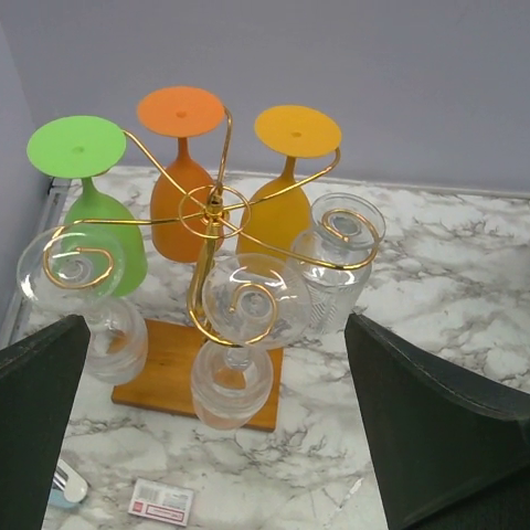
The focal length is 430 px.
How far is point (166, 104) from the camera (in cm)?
38.0
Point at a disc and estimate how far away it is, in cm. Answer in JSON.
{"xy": [74, 146], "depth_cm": 33.9}
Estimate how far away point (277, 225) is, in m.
0.421
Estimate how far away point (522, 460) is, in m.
0.059
